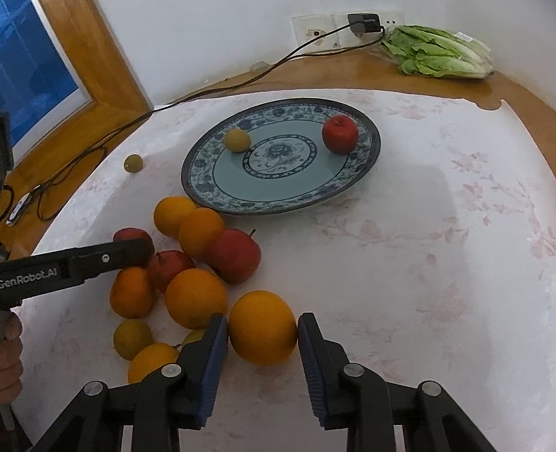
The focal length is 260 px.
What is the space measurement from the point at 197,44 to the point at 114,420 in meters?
0.559

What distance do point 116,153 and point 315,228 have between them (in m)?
0.362

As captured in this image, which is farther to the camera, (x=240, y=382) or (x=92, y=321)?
(x=92, y=321)

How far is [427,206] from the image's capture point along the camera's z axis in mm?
166

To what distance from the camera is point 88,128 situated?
0.432 meters

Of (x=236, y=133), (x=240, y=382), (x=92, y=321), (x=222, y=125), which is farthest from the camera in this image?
(x=222, y=125)

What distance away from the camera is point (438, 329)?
0.114 meters

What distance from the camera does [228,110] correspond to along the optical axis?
1.137 ft

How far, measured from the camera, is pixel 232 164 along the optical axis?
0.782ft

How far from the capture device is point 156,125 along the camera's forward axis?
38.6cm

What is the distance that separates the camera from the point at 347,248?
16.1cm

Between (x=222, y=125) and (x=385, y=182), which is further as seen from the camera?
(x=222, y=125)

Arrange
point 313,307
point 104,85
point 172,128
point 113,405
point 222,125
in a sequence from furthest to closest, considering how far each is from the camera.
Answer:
point 104,85
point 172,128
point 222,125
point 313,307
point 113,405

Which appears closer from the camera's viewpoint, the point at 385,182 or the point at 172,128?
the point at 385,182

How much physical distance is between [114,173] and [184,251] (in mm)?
240

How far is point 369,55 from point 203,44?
1.050 ft

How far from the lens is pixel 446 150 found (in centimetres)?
19.8

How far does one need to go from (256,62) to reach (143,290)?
0.495 metres

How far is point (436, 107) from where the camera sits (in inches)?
9.83

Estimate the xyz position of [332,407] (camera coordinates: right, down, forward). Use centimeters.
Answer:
(1.7, 5.1, 6.2)

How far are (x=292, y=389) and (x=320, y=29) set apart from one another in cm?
59.0

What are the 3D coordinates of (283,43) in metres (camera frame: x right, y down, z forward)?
(0.016, -0.375, 0.449)

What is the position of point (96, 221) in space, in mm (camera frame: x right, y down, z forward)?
(-205, -11, 249)
